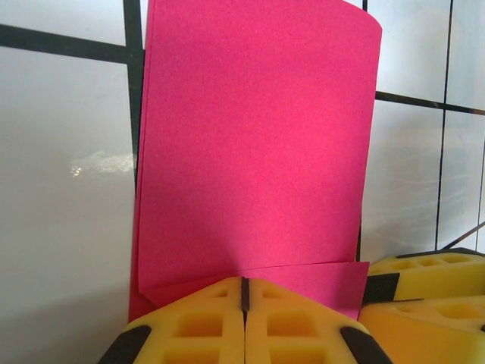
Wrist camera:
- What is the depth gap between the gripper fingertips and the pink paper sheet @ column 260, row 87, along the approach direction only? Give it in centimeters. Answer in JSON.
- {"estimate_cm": 2.9}
